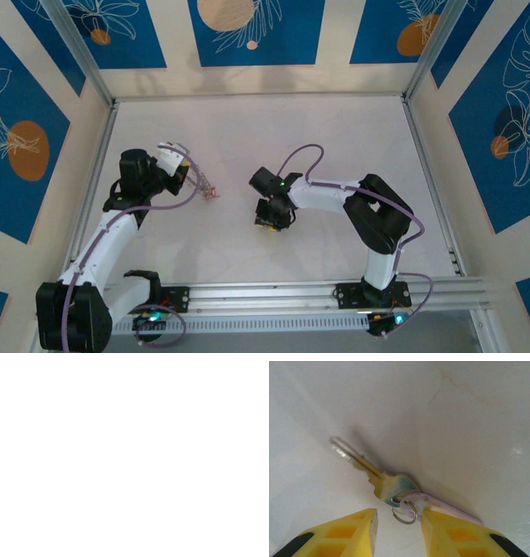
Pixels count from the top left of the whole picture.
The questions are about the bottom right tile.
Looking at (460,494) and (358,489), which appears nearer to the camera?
(460,494)

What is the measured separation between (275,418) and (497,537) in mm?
123

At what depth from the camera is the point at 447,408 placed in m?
0.060

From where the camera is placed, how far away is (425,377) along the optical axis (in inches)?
2.26

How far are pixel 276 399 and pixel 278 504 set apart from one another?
3.99 inches

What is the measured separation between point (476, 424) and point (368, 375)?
1.81 inches

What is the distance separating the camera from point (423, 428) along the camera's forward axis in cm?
6.7

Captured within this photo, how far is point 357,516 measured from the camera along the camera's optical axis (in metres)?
0.079

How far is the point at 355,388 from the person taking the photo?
2.64 inches

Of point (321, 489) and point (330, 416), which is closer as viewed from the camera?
point (330, 416)

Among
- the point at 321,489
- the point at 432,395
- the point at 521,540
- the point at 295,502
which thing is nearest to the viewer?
the point at 432,395

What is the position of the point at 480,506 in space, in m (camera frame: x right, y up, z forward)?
(0.040, -0.023, 0.079)

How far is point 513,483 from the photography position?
6.8cm

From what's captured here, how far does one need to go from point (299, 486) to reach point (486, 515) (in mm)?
123

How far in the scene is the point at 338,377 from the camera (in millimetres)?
66

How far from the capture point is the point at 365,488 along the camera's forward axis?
0.096 metres

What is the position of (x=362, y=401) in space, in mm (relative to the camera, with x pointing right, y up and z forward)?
(-16, 25, 69)
